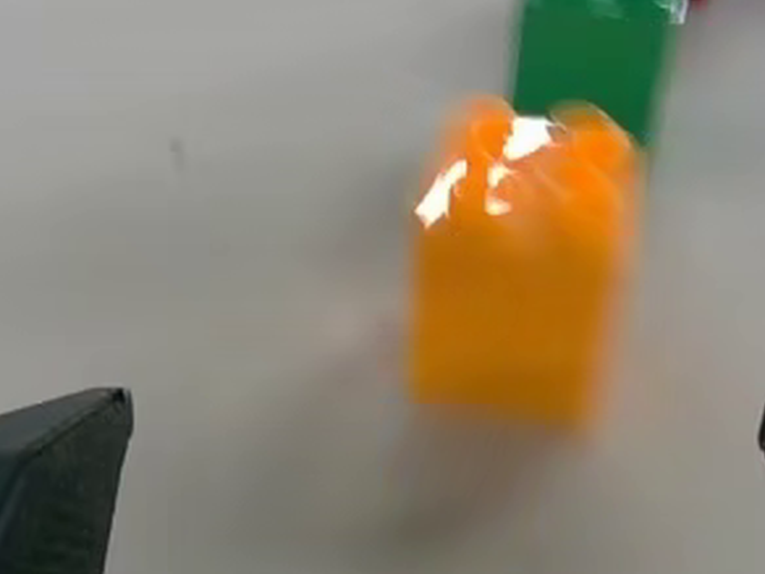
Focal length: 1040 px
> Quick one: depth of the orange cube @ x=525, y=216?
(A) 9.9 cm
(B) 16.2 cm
(B) 16.2 cm
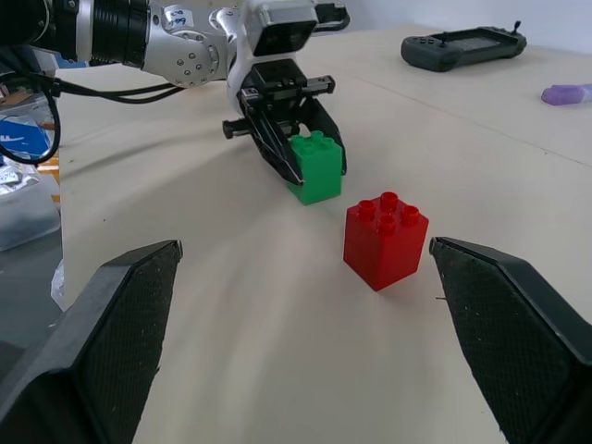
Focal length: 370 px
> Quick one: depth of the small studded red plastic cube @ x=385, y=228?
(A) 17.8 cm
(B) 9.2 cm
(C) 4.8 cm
(A) 17.8 cm
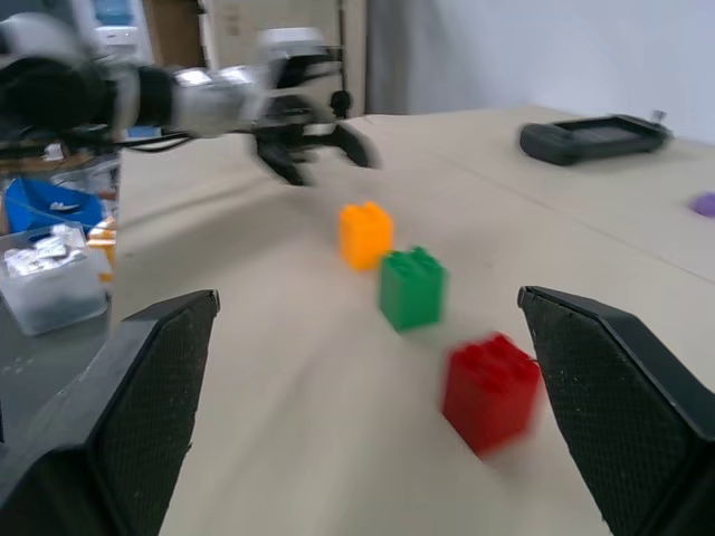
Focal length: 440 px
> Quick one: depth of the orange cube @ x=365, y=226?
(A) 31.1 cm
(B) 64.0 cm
(A) 31.1 cm
